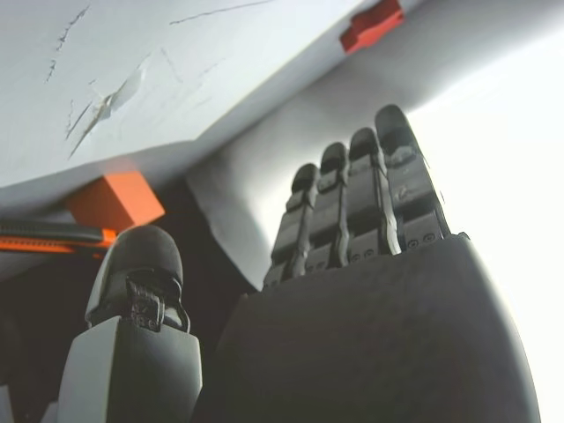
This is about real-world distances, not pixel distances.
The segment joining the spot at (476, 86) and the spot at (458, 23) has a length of 3 inches.
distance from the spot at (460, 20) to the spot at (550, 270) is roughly 13 inches
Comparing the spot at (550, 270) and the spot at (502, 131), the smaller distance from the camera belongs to the spot at (502, 131).
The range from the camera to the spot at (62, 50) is 4 inches.
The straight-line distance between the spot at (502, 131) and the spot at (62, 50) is 16 inches.
